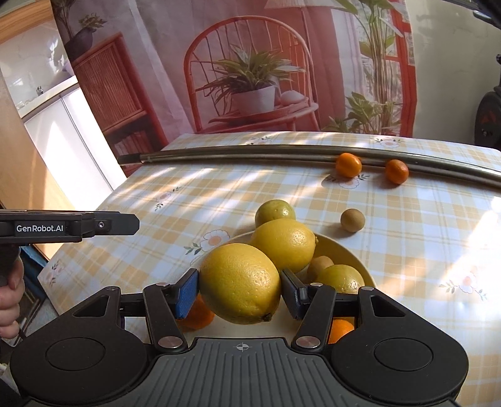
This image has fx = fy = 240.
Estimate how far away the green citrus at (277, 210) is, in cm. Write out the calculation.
True size ≈ 4.4 cm
Edge pixels: (255, 215), (292, 207)
Apparent size = √((292 − 255)² + (215 − 207)²) = 38 px
Distance = focal length × true size ÷ apparent size = 240 × 4.4 ÷ 38 = 27.8 cm
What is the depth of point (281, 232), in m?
0.21
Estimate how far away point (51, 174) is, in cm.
88.1
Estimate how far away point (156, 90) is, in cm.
61.2
